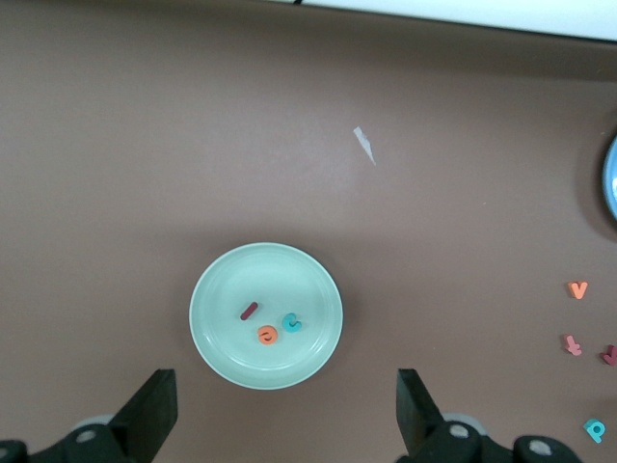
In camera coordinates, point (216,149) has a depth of 0.482 m.
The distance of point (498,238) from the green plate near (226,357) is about 0.406 m.
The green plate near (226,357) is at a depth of 0.500 m.
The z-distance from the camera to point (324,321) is 0.503 m.
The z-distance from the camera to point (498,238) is 0.513 m.
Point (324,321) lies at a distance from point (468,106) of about 0.343 m.
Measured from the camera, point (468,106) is 0.491 m away.
